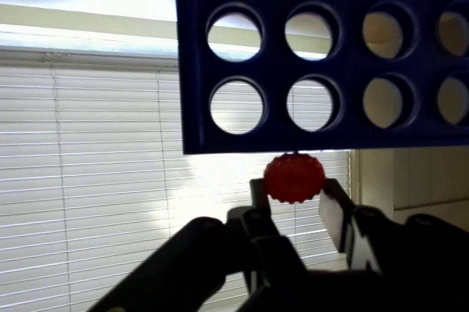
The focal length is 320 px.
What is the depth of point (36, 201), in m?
0.614
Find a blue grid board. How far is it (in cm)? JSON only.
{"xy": [275, 69], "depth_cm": 13.9}
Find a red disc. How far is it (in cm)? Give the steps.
Position in the image: (294, 173)
Endpoints: (264, 181), (324, 175)
Apparent size = sqrt((324 - 264)**2 + (181 - 175)**2) = 60 px
Physical size ~ 2.9 cm
Depth = focal length * physical size / apparent size = 320 * 2.9 / 60 = 15.5 cm
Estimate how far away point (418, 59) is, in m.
0.143
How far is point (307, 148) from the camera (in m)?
0.143
